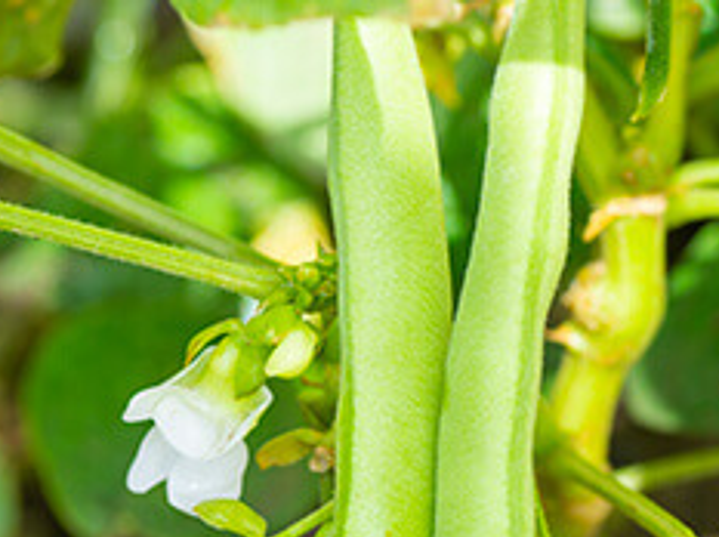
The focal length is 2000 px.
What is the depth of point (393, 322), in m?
0.246
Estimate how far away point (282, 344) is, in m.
0.251
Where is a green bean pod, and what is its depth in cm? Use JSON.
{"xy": [365, 464], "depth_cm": 24.4}
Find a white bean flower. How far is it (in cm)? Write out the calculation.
Location: (199, 427)
Edge pixels: (168, 495), (239, 347)
Apparent size = sqrt((239 - 168)^2 + (495 - 347)^2) = 164 px
Actual size ≈ 2.1 cm
Depth = focal length * actual size / apparent size = 2000 * 2.1 / 164 = 25.6 cm
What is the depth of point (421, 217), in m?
0.249
